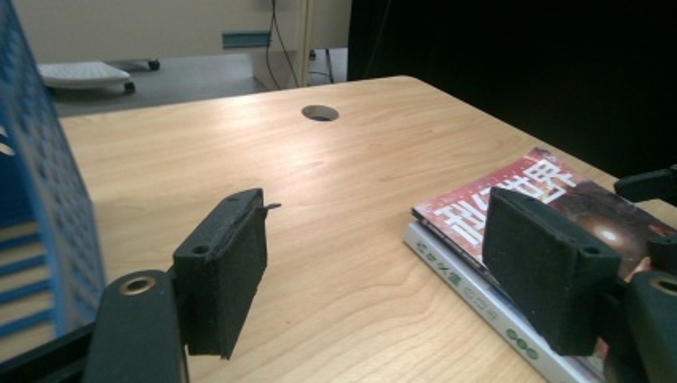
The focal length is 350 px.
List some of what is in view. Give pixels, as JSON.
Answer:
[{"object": "magazines", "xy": [518, 187]}]

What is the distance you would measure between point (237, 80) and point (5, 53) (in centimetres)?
204.7

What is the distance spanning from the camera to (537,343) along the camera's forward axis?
0.669 feet

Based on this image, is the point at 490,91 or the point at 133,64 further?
the point at 133,64

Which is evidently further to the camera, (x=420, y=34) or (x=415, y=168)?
(x=420, y=34)

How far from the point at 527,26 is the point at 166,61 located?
1974mm

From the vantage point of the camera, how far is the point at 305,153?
373mm

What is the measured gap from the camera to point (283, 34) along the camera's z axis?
153.8 centimetres

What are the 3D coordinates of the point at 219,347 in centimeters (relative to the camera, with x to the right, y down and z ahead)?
(-2.5, 3.2, 7.1)

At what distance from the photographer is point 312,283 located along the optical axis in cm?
24.0

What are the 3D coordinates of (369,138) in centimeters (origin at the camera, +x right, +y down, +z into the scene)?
(3.6, -6.5, 42.0)

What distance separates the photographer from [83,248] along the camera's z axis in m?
0.175

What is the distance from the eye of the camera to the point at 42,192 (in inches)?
4.96

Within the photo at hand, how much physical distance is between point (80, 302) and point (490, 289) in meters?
0.225

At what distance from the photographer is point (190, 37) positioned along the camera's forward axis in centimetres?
134.0

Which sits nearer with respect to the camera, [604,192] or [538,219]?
[538,219]

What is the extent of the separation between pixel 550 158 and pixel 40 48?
4.834ft

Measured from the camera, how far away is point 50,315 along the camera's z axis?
201mm
